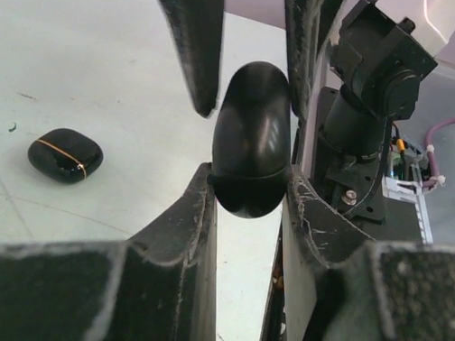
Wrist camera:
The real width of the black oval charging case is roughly 53 mm.
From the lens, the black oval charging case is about 306 mm away.
